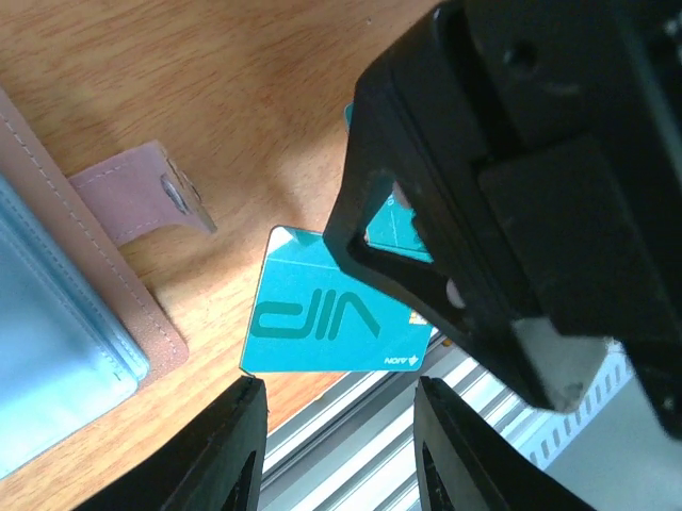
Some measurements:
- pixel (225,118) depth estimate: 121 millimeters.
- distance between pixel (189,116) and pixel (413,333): 124 millimeters.
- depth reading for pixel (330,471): 184 millimeters.
